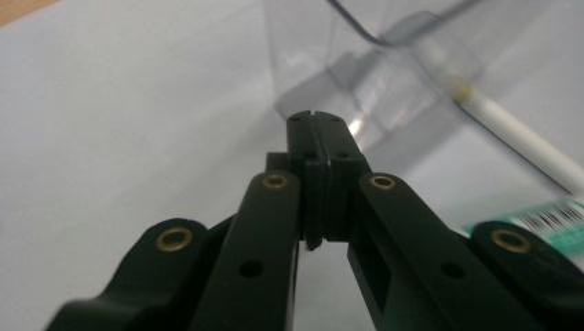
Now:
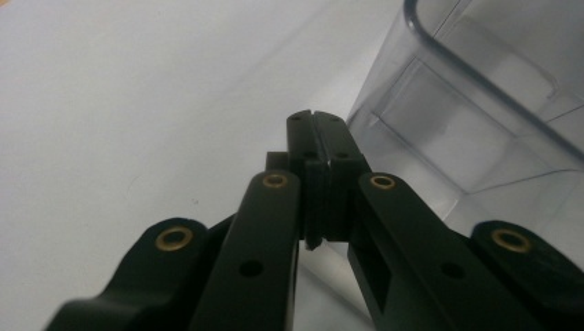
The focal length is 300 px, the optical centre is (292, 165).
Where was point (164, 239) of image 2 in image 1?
on the gripper
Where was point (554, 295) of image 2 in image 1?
on the gripper
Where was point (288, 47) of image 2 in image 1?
out of view
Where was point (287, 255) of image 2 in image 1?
on the gripper
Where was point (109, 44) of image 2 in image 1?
out of view
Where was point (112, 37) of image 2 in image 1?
out of view
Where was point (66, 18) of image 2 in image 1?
out of view
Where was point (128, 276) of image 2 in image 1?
on the gripper
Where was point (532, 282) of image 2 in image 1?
on the gripper
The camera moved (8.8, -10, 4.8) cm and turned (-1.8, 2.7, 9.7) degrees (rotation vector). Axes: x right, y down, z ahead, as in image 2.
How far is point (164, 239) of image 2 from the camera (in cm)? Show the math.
Match in image 1: it moves with the camera, so can't triangulate
Depth by eye ≈ 6.5 cm
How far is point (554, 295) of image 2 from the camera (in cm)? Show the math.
Match in image 1: it moves with the camera, so can't triangulate
Depth by eye ≈ 5.2 cm
